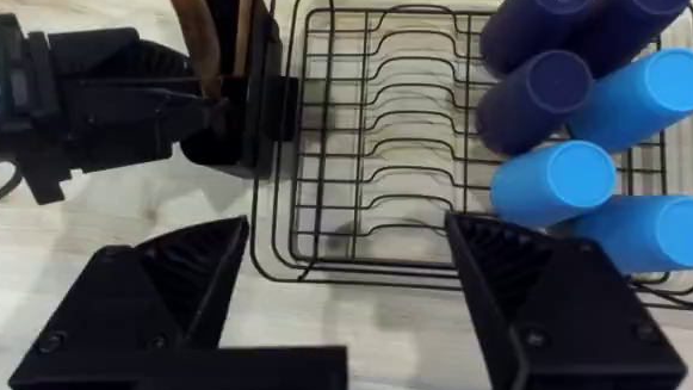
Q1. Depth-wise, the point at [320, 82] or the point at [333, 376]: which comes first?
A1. the point at [333, 376]

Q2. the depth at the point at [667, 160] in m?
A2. 0.451m

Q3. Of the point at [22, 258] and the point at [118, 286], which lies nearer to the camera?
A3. the point at [118, 286]

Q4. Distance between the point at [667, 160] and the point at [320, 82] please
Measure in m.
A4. 0.370m

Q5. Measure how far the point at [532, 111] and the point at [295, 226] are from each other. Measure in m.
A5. 0.250m

